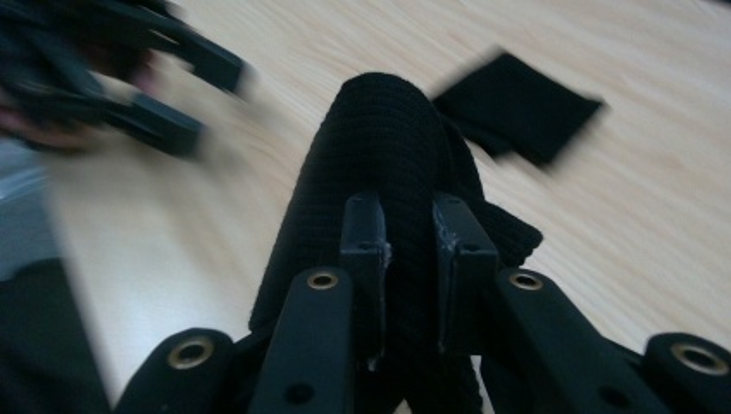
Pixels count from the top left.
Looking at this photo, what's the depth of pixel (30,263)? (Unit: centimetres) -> 22.7
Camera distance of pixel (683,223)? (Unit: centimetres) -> 22.6
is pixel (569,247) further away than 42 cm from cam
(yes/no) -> No
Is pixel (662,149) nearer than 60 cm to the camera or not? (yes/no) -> Yes
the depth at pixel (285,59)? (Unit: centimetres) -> 33.5
